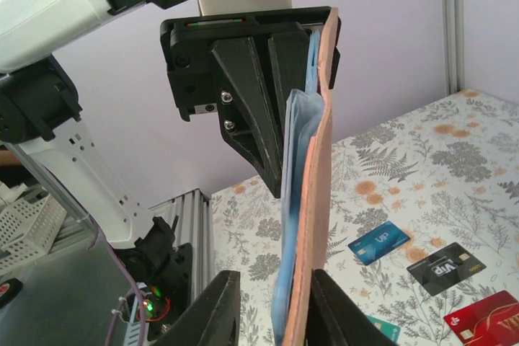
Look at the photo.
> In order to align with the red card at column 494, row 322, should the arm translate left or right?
Right
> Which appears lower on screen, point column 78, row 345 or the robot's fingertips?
Point column 78, row 345
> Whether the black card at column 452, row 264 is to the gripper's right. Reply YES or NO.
YES
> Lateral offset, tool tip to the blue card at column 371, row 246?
Right 15.2cm
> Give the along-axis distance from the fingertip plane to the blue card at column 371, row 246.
Approx. 33.2cm
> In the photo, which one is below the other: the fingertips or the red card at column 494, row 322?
The red card at column 494, row 322
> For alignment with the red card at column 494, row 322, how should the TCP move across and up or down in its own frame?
Right 25.2cm, down 23.2cm
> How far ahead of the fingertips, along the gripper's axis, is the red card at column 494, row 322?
Approx. 18.1cm
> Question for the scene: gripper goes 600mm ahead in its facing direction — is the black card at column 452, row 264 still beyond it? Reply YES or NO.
NO
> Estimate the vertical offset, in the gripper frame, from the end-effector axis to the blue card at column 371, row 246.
Down 24.4cm
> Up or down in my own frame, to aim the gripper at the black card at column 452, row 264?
Down
